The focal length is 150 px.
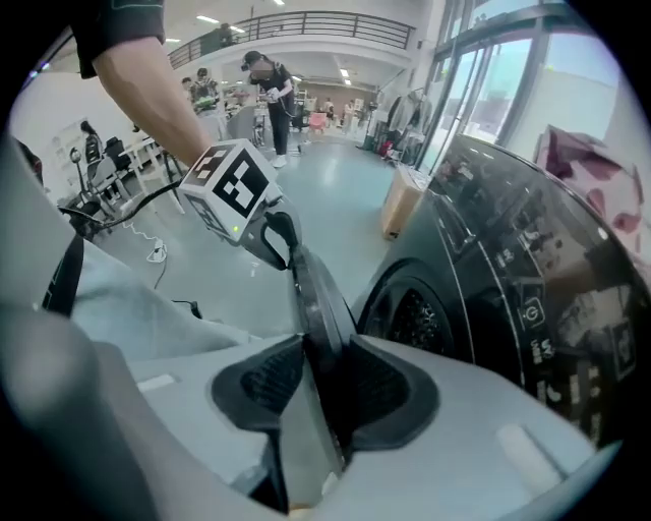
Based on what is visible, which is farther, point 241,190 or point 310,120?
point 310,120

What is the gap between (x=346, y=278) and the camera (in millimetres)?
999

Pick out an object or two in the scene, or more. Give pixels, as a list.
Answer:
- door [314,294]

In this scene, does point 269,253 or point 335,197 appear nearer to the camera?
point 269,253

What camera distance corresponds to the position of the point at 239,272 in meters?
0.93

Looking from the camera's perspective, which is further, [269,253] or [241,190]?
[269,253]

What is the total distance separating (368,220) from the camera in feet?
4.60

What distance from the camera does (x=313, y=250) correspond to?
110.8 centimetres

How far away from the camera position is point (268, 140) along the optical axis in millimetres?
2628

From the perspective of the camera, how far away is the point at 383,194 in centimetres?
176.3

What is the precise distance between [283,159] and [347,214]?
4.679ft

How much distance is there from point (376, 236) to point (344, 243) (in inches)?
12.47

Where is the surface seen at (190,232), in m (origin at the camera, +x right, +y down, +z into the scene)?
(-1.199, -0.253, 1.086)

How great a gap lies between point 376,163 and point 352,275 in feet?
8.65

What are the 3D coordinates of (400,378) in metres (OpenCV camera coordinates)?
(0.034, 0.054, 0.056)

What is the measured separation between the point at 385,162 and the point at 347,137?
203.6cm

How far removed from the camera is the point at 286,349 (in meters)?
0.09

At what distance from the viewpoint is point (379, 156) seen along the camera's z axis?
2.98 metres
